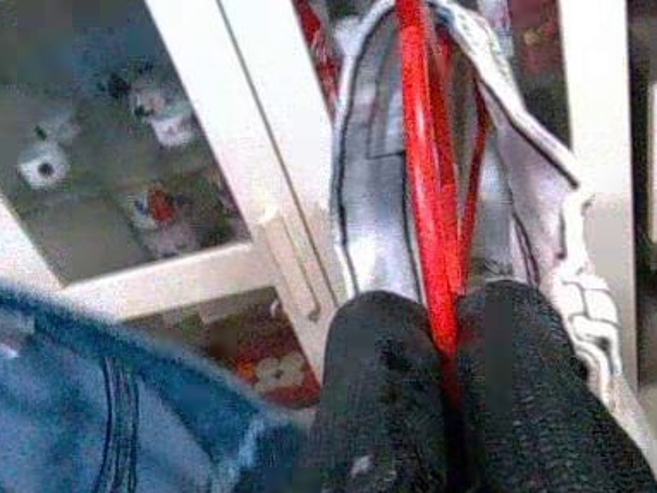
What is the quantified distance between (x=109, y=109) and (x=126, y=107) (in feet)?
0.06

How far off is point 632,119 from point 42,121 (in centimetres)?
68.5

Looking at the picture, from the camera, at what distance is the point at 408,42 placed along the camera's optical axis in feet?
0.32

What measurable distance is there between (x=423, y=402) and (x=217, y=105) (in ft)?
2.29

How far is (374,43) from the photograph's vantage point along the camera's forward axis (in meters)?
0.14

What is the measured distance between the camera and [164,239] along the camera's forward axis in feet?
2.96

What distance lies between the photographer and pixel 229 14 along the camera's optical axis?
678 mm

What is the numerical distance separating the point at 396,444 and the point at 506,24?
28.48 inches

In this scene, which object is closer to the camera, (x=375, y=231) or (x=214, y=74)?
(x=375, y=231)

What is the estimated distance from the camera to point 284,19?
0.68 meters

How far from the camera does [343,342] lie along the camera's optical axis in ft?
0.27

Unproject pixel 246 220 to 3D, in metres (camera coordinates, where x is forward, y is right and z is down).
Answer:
(0.820, -0.092, -0.029)

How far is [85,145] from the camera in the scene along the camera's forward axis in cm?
87.1

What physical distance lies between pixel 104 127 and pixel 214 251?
191 millimetres

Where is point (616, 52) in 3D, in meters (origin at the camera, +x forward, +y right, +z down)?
(0.722, 0.307, -0.208)

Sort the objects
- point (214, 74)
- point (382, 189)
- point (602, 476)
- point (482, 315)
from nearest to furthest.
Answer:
point (602, 476)
point (482, 315)
point (382, 189)
point (214, 74)

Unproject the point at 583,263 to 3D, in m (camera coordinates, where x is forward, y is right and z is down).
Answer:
(0.124, 0.047, 0.003)

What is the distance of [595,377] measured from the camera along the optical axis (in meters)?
0.09

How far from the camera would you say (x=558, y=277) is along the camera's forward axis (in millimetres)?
123

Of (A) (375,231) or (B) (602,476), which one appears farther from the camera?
(A) (375,231)

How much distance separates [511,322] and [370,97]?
84 millimetres

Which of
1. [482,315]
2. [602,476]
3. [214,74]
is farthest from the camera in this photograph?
[214,74]

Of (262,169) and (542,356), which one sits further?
(262,169)
